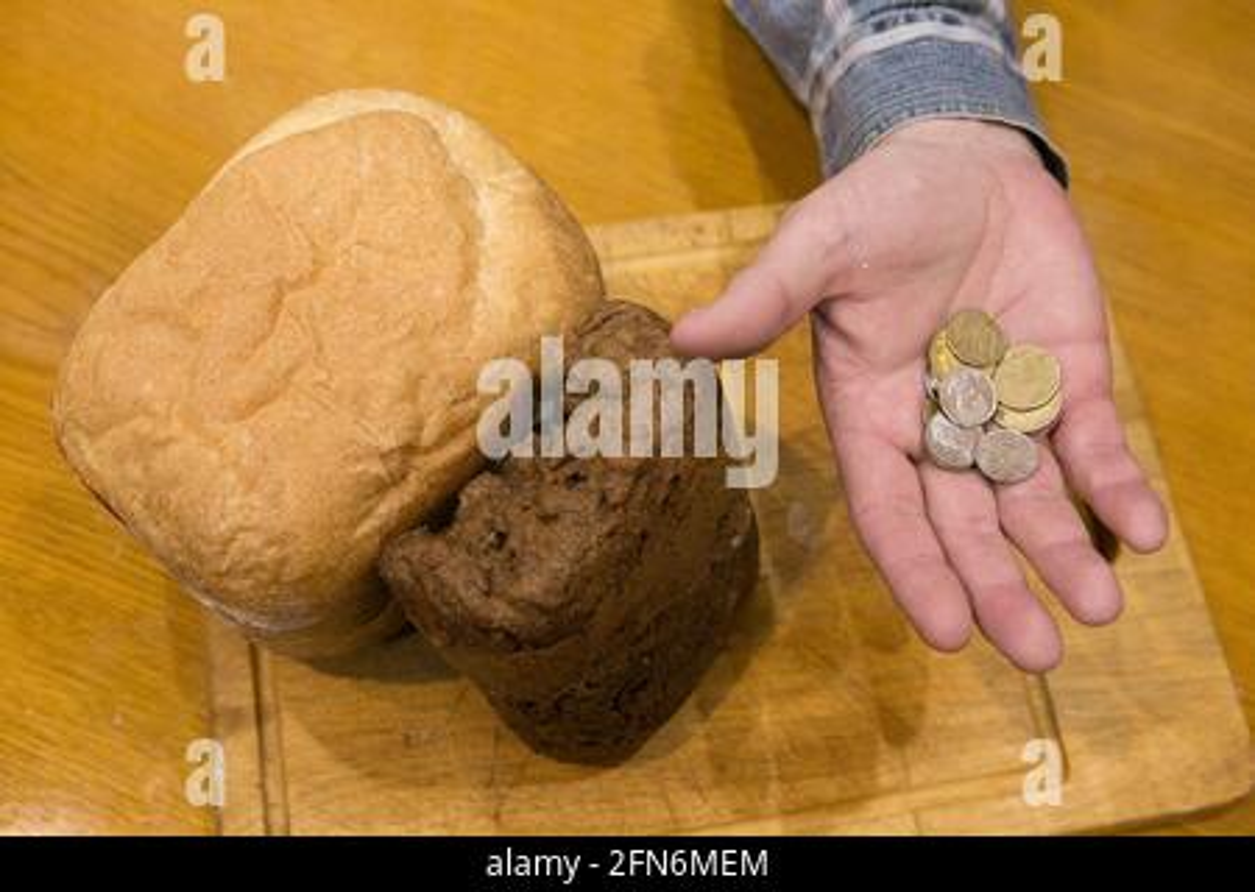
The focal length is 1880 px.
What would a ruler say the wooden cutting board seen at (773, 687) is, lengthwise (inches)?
Estimated 14.2 in.
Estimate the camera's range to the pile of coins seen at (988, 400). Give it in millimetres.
Roughly 611 mm.
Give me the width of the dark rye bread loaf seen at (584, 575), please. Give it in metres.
Probably around 0.089 m.
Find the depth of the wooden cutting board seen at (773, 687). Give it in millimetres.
It's roughly 679 mm from the lens.
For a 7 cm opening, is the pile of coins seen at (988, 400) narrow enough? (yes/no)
Yes
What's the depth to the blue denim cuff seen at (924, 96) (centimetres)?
That's 67.5 cm.
